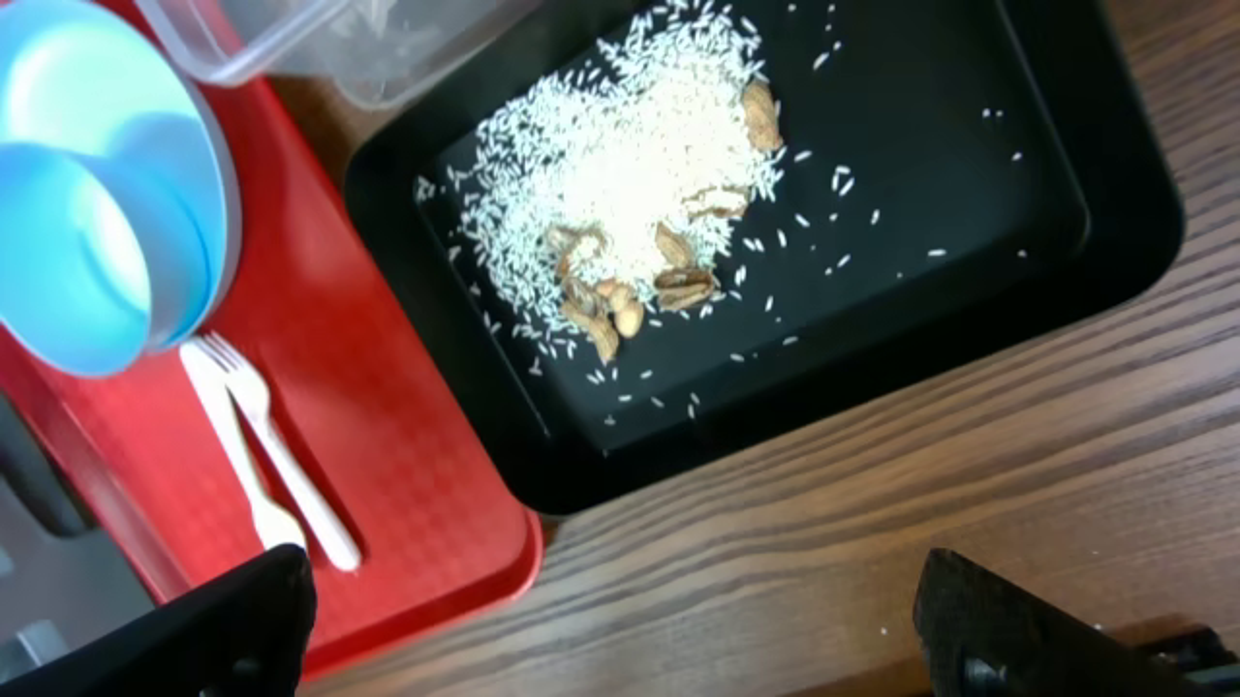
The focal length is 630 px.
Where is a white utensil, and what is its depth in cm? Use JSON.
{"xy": [247, 386], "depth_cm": 35.8}
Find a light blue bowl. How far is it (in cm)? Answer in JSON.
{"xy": [105, 283], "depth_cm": 36.6}
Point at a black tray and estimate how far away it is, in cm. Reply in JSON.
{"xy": [1056, 223], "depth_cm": 23.5}
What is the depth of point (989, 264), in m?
0.245
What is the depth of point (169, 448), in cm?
39.9
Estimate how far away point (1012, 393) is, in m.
0.259
